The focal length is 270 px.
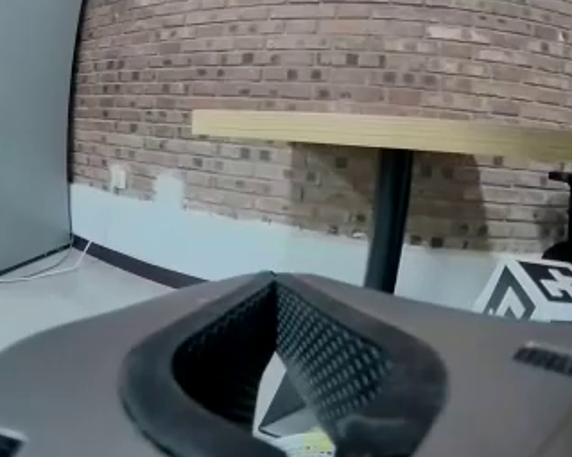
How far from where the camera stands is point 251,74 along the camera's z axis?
2.840ft

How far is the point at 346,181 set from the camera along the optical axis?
0.94 m

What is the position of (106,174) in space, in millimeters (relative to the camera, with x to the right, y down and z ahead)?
(-878, -220, 1162)

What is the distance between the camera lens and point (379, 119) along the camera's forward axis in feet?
0.89

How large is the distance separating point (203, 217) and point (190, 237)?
11.4cm

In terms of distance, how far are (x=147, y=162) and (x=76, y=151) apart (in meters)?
0.52

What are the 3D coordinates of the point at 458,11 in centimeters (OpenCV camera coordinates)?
(61.7, -69.1, 64.2)

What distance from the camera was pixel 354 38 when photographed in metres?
0.75

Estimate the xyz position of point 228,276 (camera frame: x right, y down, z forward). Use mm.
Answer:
(-236, 207, 1153)

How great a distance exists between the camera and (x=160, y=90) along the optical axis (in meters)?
0.96

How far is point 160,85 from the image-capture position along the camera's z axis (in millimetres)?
953

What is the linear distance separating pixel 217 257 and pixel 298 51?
873mm

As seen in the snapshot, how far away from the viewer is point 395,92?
0.79 metres

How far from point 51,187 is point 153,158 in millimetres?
603

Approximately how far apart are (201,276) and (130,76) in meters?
0.96

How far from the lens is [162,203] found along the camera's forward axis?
113.3 cm

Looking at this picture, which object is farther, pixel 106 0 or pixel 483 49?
pixel 106 0

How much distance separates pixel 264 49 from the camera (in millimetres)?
823

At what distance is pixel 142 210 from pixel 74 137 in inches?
23.46

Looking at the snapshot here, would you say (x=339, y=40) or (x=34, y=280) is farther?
(x=34, y=280)

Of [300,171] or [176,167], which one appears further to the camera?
[176,167]
